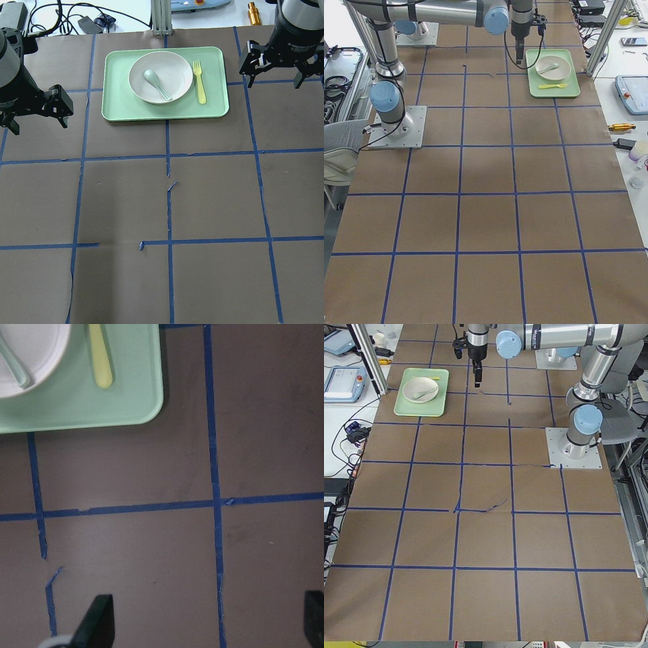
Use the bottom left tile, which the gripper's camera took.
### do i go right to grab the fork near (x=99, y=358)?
No.

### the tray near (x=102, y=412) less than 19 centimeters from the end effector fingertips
No.

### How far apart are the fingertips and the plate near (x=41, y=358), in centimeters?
37

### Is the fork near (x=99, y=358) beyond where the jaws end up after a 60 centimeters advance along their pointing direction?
No.

